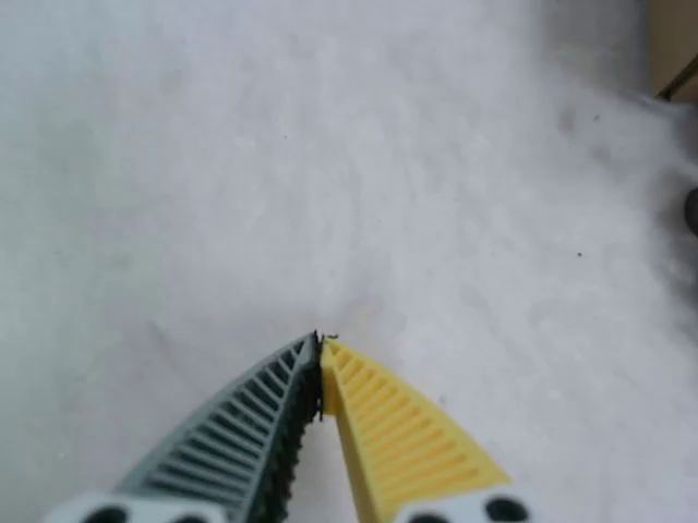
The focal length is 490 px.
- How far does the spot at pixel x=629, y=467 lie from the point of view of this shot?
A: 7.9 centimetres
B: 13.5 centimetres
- B
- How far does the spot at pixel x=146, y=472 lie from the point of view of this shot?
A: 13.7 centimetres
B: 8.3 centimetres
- B
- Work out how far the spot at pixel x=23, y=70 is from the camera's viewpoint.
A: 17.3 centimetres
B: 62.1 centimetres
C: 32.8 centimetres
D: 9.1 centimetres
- A
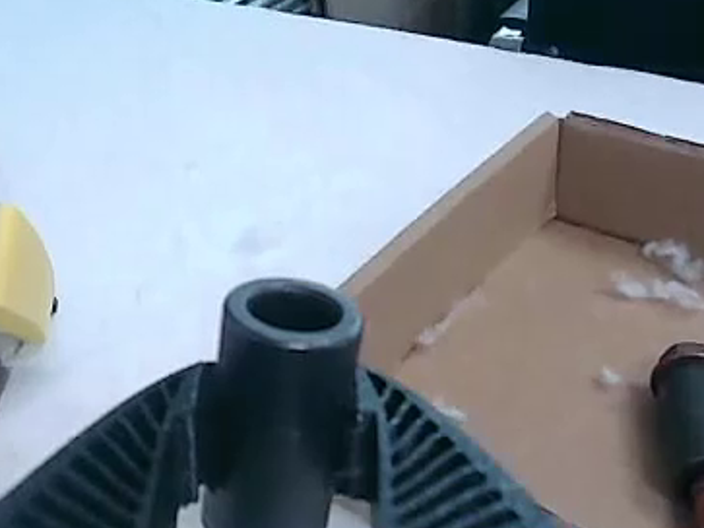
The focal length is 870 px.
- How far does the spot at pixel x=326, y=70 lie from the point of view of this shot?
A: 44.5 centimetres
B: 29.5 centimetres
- A
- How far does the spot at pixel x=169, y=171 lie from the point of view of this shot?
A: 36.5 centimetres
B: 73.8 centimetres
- A
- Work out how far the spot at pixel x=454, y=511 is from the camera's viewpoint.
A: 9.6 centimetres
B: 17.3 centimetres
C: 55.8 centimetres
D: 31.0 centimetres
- A
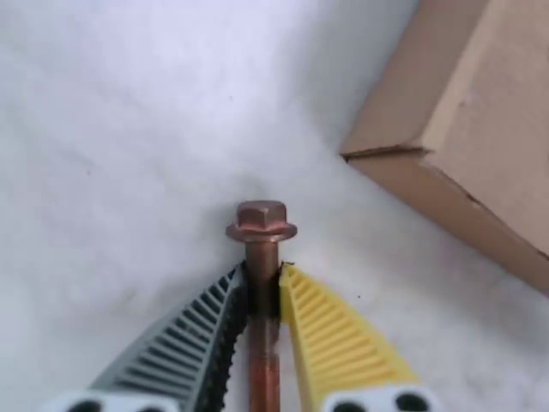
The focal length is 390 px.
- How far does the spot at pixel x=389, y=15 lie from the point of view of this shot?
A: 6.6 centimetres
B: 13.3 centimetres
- B
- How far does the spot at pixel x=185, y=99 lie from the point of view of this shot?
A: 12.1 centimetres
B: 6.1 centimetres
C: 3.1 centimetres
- A
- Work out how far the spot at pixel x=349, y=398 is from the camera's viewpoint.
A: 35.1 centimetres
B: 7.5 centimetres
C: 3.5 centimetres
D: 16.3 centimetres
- B
